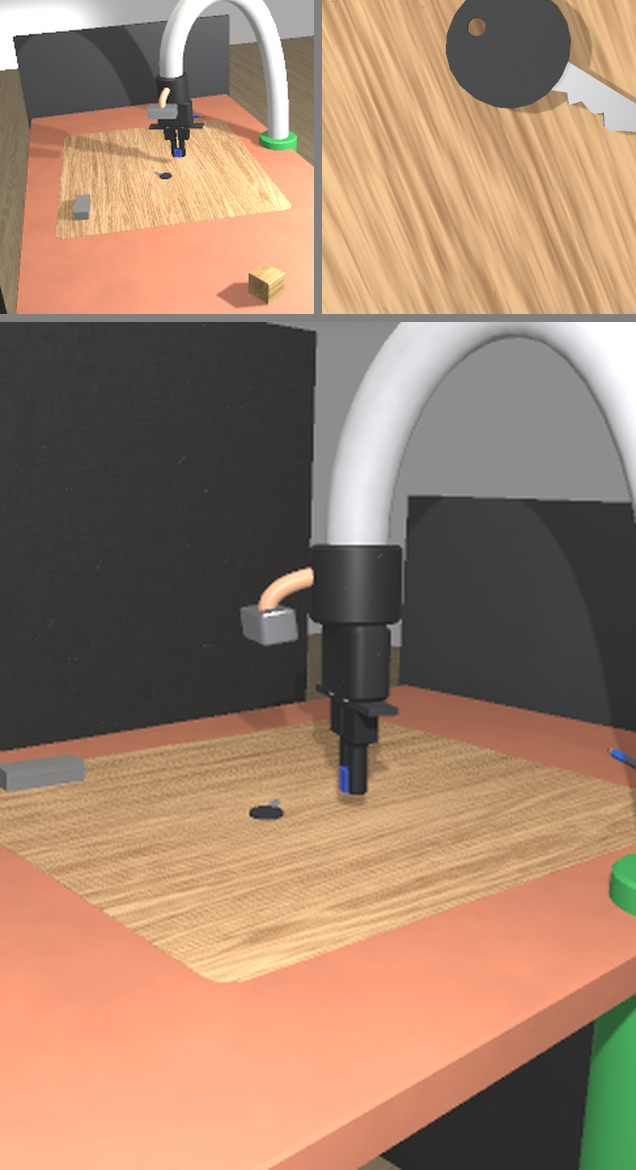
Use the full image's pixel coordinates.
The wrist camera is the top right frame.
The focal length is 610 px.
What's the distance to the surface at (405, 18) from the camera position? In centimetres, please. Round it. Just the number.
14
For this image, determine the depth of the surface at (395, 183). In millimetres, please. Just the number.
142
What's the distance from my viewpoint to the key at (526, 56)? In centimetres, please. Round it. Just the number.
13
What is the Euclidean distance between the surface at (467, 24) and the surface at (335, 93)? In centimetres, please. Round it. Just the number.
3
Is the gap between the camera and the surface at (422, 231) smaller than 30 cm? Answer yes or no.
Yes.
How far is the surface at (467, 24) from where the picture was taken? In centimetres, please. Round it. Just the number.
13
